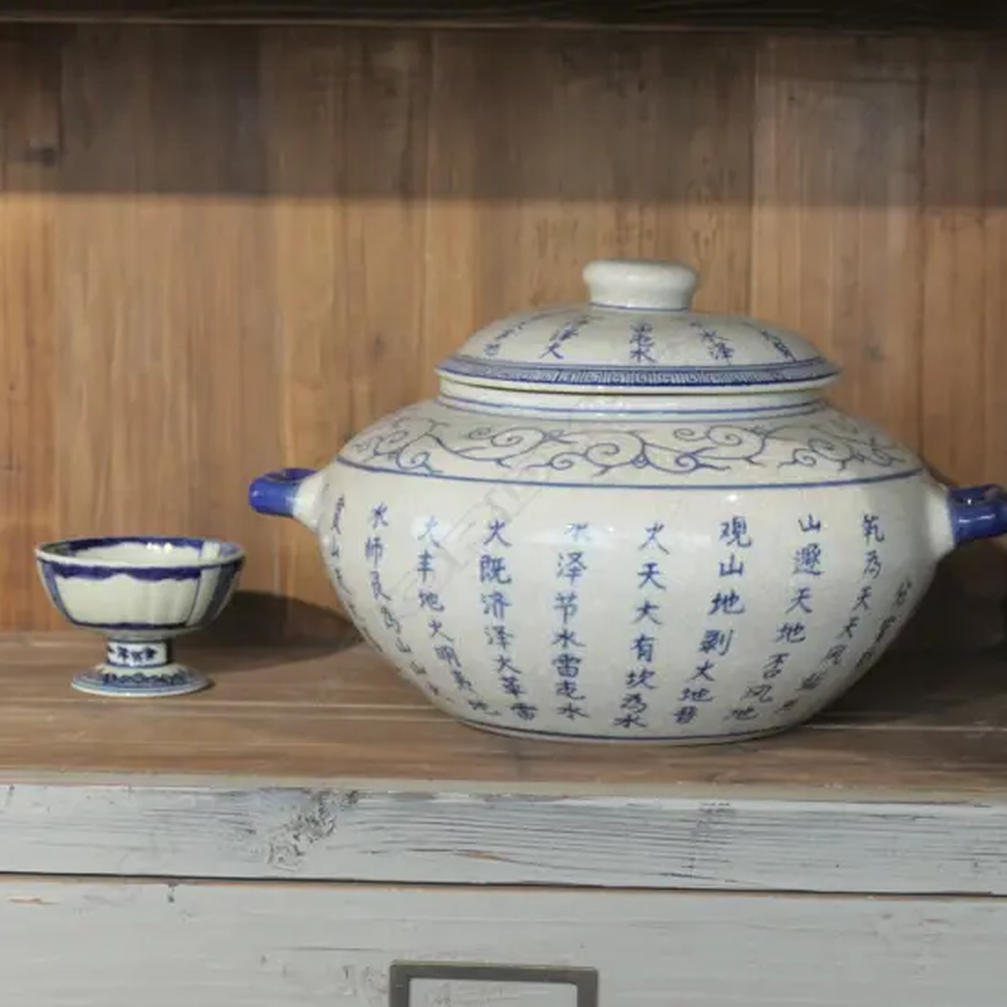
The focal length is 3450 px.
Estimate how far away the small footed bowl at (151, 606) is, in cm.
174.2
